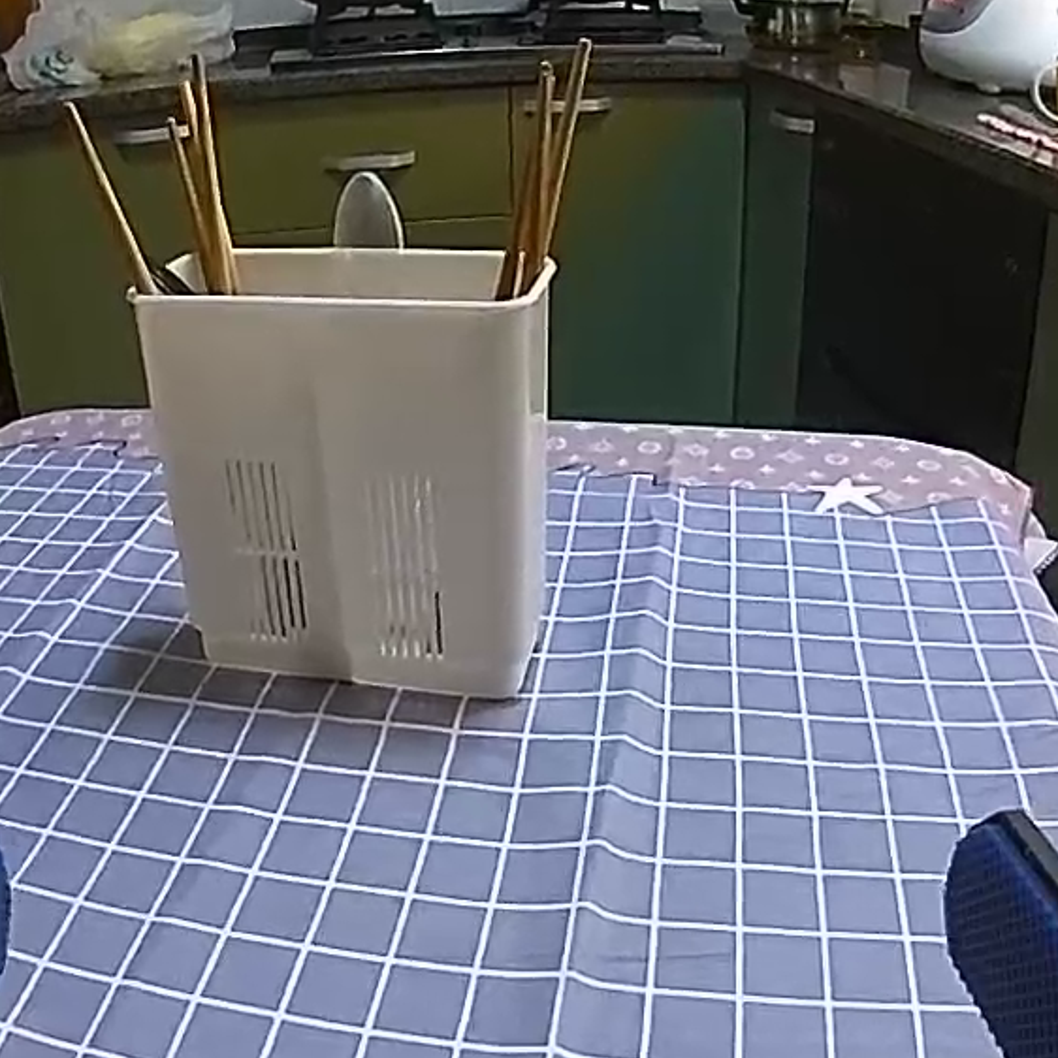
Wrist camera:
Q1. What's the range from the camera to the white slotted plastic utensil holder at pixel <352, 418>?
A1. About 38.7cm.

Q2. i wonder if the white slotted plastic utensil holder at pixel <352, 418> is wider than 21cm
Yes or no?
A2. no

